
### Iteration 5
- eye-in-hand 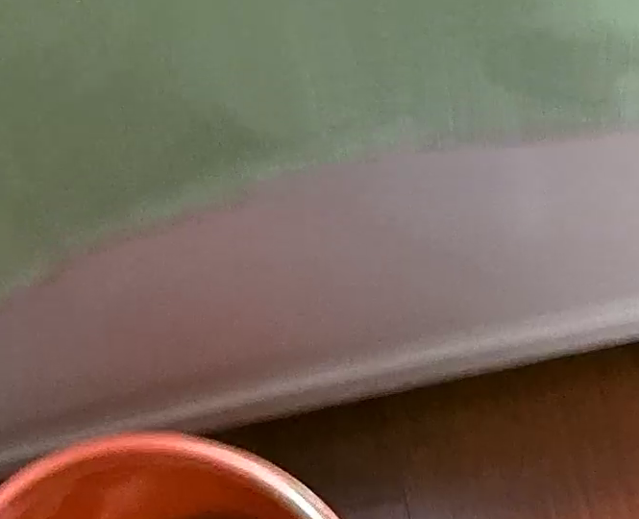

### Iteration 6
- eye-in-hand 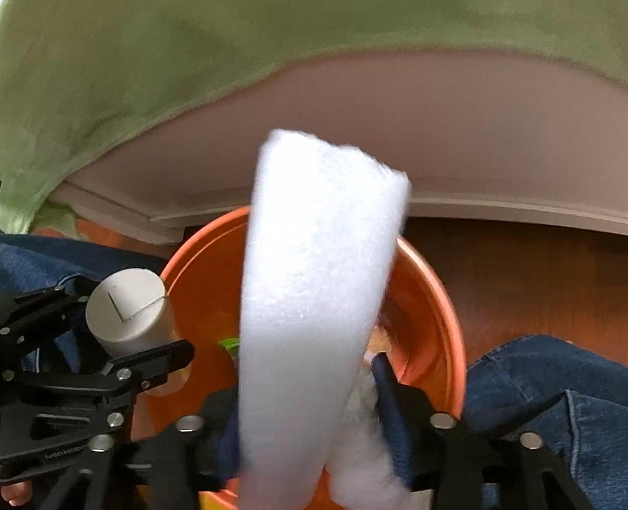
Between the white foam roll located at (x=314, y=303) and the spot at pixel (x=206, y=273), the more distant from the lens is the spot at pixel (x=206, y=273).

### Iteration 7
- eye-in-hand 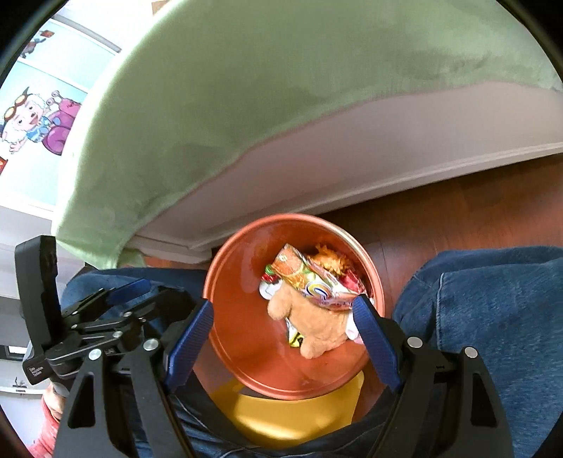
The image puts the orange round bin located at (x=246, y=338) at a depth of 330 mm.

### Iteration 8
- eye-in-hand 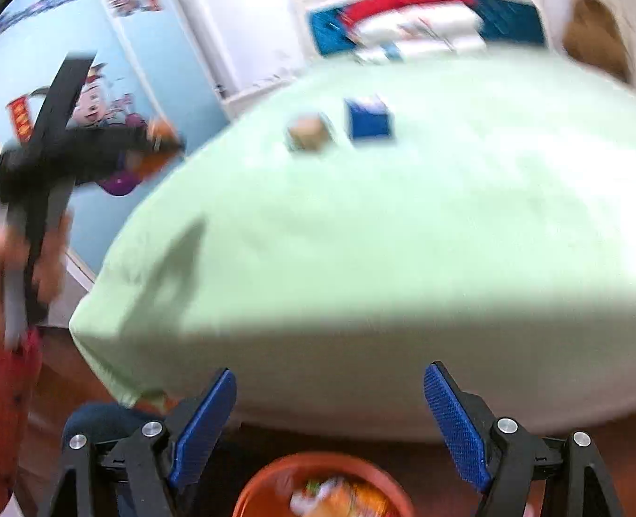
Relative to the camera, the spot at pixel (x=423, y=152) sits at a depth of 276 mm.
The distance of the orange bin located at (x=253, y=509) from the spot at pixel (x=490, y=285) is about 408 mm.
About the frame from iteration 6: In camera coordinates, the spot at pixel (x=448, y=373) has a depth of 158 mm.
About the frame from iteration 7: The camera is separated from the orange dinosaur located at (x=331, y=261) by 328 mm.
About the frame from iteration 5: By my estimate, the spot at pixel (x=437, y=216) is 276 mm from the camera.
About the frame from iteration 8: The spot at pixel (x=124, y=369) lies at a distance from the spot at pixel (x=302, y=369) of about 324 mm.
